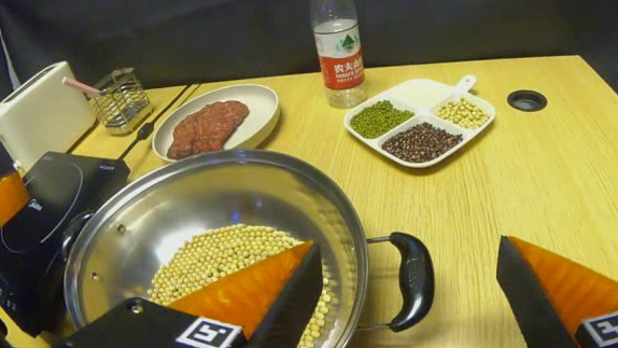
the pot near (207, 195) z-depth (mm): 358
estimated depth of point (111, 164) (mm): 423
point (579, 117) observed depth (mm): 329
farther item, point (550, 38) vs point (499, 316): point (550, 38)
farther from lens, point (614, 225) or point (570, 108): point (570, 108)
